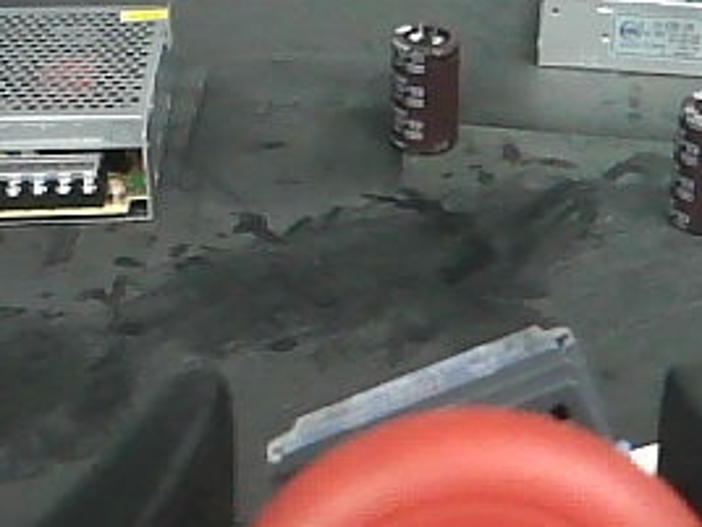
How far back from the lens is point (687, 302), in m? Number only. 0.475
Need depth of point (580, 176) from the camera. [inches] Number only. 21.6
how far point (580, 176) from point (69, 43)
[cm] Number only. 23.0
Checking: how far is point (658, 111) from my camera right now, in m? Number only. 0.595
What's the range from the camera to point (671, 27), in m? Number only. 0.609
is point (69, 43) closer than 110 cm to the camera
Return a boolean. True
